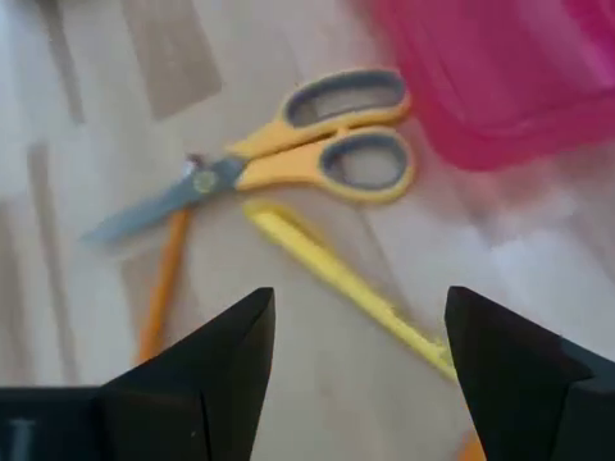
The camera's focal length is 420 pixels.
Which has more distance from the camera: the spot at (495,155) or the spot at (605,346)? the spot at (495,155)
For this image, determine the depth of the spot at (335,242). Answer in centimeters. Roughly is fine. 21 centimetres
Is the spot at (58,41) nearer to the camera than the spot at (583,59), or the other way round? the spot at (583,59)
What's the spatial distance between the spot at (360,210) and the spot at (335,242)? Answer in centimeters. Roughly is fine. 2 centimetres
If you stretched a string from the spot at (495,155) straight to the spot at (58,41), how long would it be? Answer in centimeters. Roughly is fine. 30 centimetres
How far is the spot at (360,210) from me, looking through this camera? Answer in centimeters. Roughly is fine. 21 centimetres
What's the depth to the spot at (560,92)? Answer in centimeters. Roughly is fine. 20 centimetres
what's the real distance the spot at (605,346) to the spot at (560,92)
Answer in centimeters. Roughly is fine. 12 centimetres
